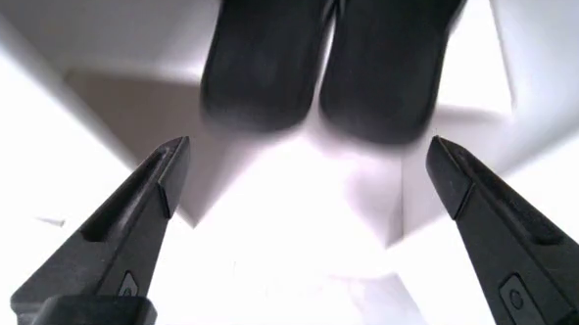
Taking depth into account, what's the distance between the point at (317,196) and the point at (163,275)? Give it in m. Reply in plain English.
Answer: Best guess: 0.196m.
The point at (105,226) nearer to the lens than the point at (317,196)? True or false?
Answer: True
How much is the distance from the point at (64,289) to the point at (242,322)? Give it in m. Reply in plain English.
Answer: About 0.317m, straight-line.
